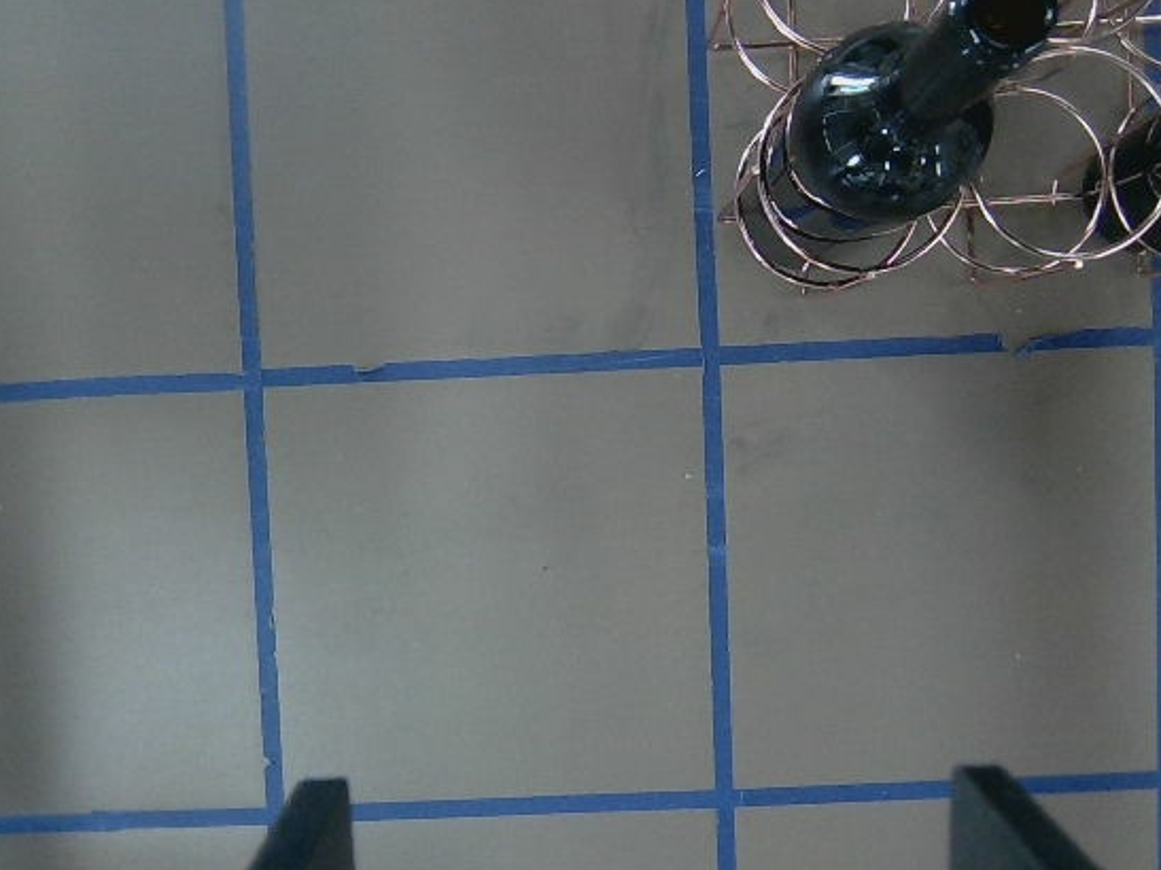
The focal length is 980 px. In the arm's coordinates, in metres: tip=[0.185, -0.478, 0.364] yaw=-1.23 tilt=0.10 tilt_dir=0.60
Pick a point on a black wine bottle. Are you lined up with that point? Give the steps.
Black wine bottle: pixel (886, 132)
Where the gripper would land: (615, 542)
Offset right in the picture: about 0.093 m
Offset up in the picture: about 0.161 m
Picture right, in the arm's axes = (cos(yaw), sin(yaw)) = (cos(-1.23), sin(-1.23)) = (0.334, -0.942)
Picture up, in the arm's axes = (-sin(yaw), cos(yaw)) = (0.942, 0.334)
Move = offset right * picture right + offset up * picture up = 0.093 * (0.334, -0.942) + 0.161 * (0.942, 0.334) = (0.183, -0.034) m
Target = tip + move = (0.185, -0.478) + (0.183, -0.034) = (0.368, -0.512) m
Length of the move = sqrt(0.183^2 + (-0.034)^2) = 0.186 m
Lined up (within 0.02 m)? 0.186 >= 0.02, so no
